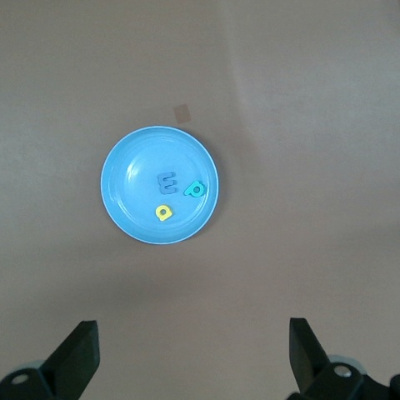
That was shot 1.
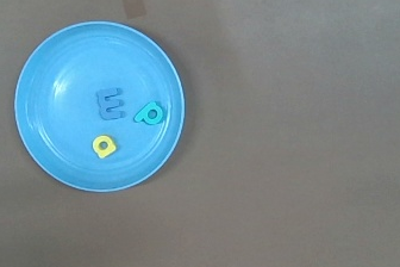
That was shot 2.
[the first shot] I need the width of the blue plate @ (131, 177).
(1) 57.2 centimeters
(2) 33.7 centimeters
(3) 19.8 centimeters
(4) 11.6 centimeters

3

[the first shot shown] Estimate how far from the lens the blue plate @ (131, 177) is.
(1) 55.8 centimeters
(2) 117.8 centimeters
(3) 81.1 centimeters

1

